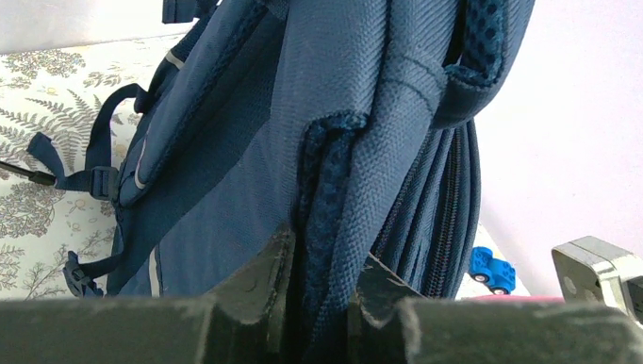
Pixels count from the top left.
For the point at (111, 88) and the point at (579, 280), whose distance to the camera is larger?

point at (111, 88)

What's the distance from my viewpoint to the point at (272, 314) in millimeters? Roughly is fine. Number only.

67

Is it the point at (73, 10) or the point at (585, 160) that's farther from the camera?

point at (585, 160)

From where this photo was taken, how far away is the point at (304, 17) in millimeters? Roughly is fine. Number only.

115

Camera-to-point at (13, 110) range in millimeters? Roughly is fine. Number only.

433

